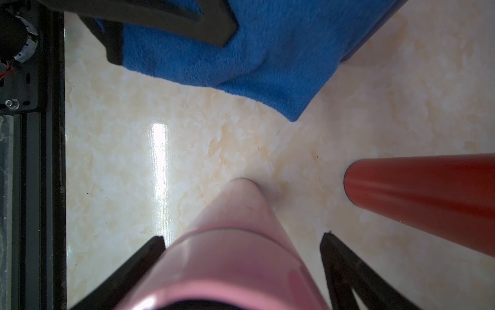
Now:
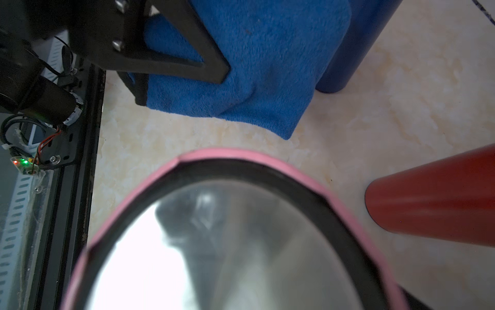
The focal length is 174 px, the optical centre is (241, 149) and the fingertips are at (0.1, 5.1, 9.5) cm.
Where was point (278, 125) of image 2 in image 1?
[286, 105]
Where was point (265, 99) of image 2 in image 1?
[276, 72]
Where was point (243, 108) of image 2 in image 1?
[247, 80]
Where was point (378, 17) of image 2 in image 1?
out of view
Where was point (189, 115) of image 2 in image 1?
[179, 82]
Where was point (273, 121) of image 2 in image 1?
[282, 100]
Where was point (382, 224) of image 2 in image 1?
[353, 199]
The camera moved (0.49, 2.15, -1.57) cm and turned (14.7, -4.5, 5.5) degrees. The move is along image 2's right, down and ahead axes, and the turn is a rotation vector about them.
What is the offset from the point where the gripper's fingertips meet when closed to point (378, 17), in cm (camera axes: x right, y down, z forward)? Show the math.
Same point in image 1: out of view, so can't triangulate
Estimated depth: about 17.1 cm
Right of the camera: about 13.7 cm
Down from the camera: about -12.1 cm
From the fingertips = (right, down, depth) - fingertips = (13.7, -12.1, 17.1) - (0.1, 5.1, 9.5) = (13.6, -17.2, 7.6) cm
Between the fingers? no
